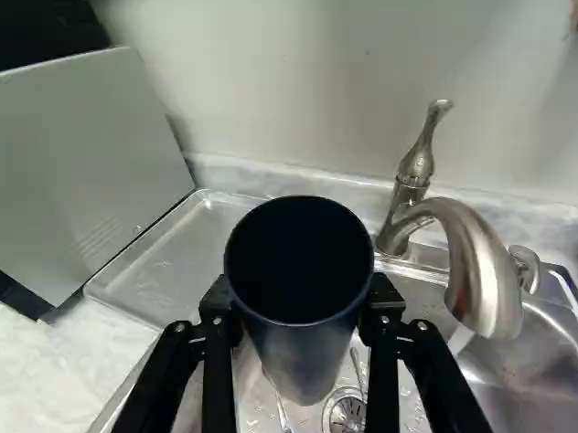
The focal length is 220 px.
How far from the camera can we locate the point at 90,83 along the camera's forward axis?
332 mm

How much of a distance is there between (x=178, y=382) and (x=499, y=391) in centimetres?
56.6

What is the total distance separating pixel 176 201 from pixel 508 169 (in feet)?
2.17

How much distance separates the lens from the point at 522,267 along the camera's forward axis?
30.5 centimetres

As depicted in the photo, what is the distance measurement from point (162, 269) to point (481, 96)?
60.4 cm

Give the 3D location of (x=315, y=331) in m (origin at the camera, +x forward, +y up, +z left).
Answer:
(0.094, -0.051, -0.011)

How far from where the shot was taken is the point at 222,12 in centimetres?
36.4

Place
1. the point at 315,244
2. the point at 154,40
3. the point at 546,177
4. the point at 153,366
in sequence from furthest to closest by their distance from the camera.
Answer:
the point at 154,40
the point at 546,177
the point at 315,244
the point at 153,366

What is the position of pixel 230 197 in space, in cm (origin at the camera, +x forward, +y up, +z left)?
(55.9, 4.7, 14.6)

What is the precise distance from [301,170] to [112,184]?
349 millimetres

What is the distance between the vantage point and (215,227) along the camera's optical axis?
1.636ft

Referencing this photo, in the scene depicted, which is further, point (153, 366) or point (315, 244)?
point (315, 244)

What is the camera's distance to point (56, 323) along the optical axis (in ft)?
1.16

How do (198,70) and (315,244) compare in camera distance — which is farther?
(198,70)

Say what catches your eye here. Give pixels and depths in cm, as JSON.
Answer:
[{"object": "dark cup", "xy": [305, 361], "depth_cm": 11.5}, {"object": "metal tray", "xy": [158, 275], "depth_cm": 40.9}, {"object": "faucet spout", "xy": [487, 284], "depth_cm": 15.1}, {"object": "microwave", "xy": [90, 161], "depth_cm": 35.2}]

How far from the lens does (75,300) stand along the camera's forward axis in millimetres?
382

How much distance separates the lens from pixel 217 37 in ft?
1.29

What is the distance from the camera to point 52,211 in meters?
0.32
